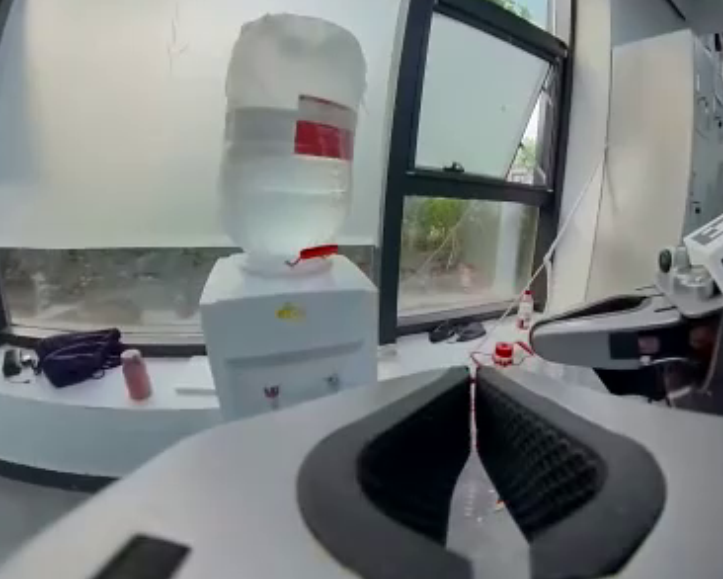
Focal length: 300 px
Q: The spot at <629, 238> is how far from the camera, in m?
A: 0.923
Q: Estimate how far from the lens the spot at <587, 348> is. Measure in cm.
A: 16.3
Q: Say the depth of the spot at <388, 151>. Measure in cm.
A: 103.7
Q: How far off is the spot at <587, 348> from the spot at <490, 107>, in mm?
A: 1322
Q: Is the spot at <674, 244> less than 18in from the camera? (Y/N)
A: N
